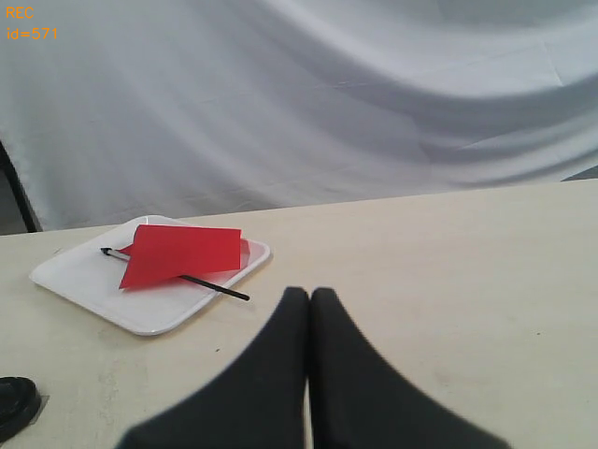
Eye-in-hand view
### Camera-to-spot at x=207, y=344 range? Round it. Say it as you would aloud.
Forty-five centimetres

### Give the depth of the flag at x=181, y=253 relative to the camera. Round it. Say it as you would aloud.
Fifty-eight centimetres

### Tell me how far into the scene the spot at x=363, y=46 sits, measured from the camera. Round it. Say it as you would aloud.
One hundred fourteen centimetres

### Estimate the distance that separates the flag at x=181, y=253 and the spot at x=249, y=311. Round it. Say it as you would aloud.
Fourteen centimetres

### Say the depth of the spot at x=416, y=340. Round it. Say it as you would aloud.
Forty-two centimetres

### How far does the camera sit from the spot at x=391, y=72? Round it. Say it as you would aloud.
One hundred seventeen centimetres

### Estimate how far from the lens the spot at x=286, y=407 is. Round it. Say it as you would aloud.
Seven centimetres

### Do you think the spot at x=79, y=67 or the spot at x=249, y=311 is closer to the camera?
The spot at x=249, y=311

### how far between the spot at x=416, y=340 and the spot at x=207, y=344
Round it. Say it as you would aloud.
Twenty centimetres

